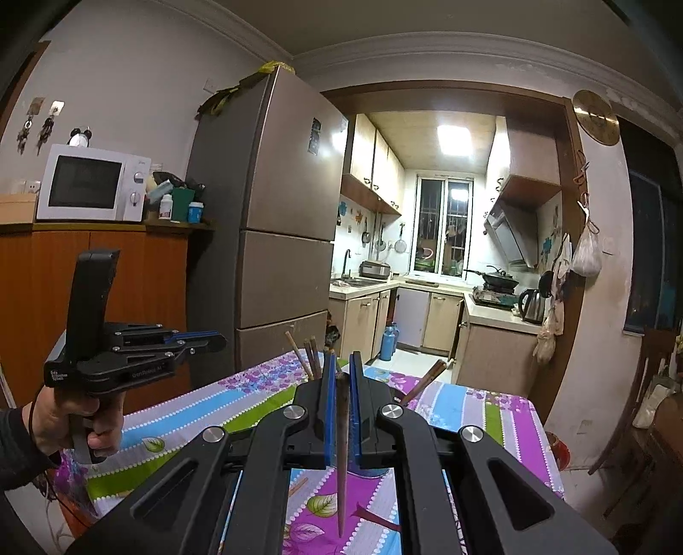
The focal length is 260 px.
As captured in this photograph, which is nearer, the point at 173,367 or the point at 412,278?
the point at 173,367

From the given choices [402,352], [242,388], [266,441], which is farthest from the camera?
[402,352]

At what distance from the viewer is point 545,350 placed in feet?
3.365

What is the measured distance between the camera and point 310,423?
0.258 feet

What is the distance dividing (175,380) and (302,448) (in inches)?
43.62

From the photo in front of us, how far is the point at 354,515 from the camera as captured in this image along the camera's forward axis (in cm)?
25.3

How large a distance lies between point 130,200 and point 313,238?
0.788 m

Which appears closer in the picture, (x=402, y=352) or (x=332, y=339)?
(x=332, y=339)

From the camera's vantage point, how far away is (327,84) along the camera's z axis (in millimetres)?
1368

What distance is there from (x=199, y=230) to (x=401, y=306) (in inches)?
96.73

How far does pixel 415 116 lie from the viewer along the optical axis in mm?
1857

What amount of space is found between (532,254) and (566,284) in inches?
32.67

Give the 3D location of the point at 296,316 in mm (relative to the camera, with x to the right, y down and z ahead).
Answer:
(-190, 113, 1131)

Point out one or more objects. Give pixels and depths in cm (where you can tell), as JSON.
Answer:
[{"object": "desk", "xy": [448, 406], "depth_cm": 55.6}, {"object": "utensil holder", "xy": [372, 470]}]

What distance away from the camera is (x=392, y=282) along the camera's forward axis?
294.5 centimetres

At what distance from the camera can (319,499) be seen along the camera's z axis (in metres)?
0.279

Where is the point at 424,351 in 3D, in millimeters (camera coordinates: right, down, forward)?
(1008, 719, 2958)

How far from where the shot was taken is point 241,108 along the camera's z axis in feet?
2.804
